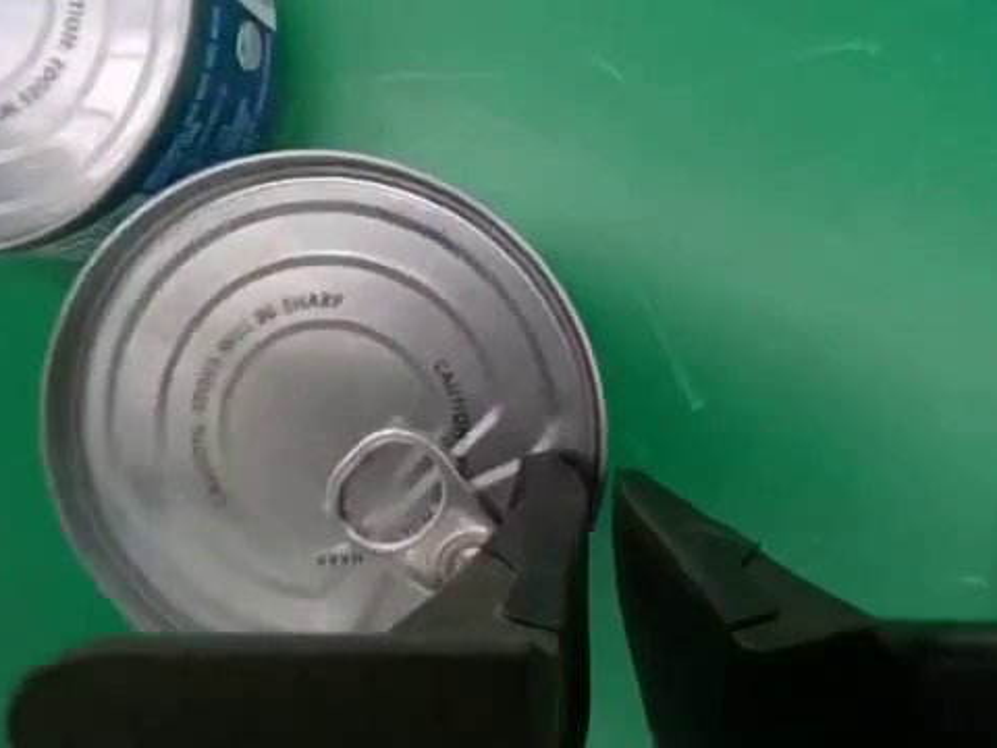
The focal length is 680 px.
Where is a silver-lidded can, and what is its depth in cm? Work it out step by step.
Position in the image: (314, 308)
Endpoints: (79, 549), (515, 237)
Size in pixels = sqrt((515 - 79)^2 + (549 - 237)^2) = 536 px
True size: about 8.2 cm
Distance = focal length * true size / size in pixels = 680 * 8.2 / 536 = 10.4 cm
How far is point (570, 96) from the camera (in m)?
0.122
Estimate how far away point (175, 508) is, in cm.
10.1
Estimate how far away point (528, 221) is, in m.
0.124
